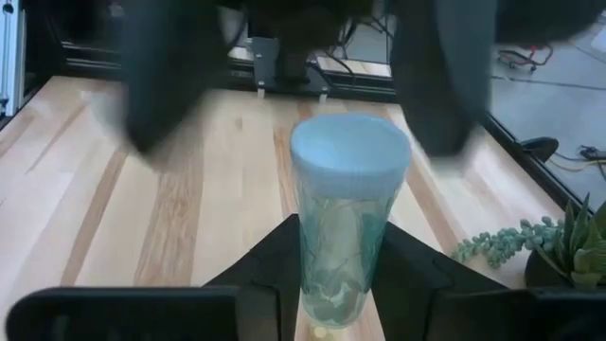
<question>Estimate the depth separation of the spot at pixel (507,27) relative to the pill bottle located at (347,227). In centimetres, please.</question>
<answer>3.2</answer>
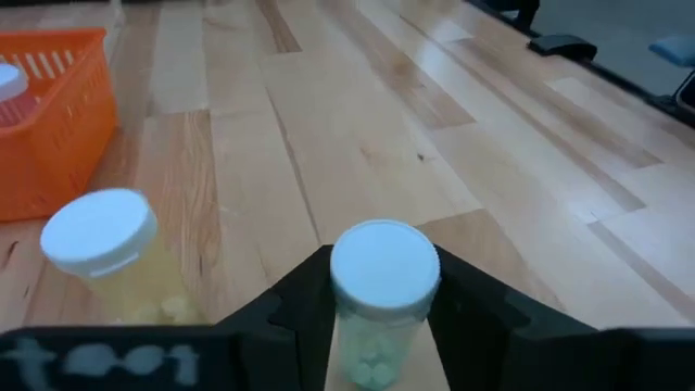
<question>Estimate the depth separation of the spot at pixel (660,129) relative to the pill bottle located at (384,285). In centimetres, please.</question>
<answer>16.1</answer>
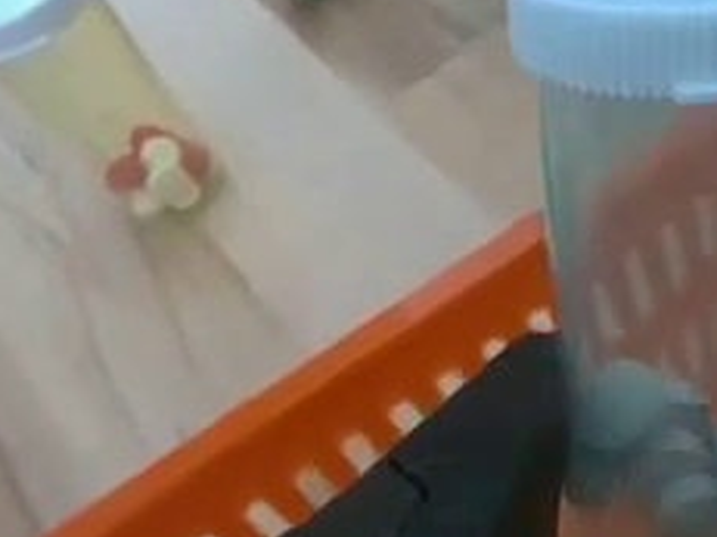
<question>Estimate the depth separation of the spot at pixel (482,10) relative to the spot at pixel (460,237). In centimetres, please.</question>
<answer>3.2</answer>
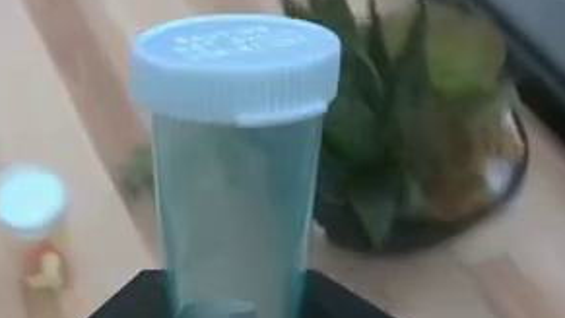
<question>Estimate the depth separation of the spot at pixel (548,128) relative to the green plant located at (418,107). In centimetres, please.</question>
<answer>15.3</answer>
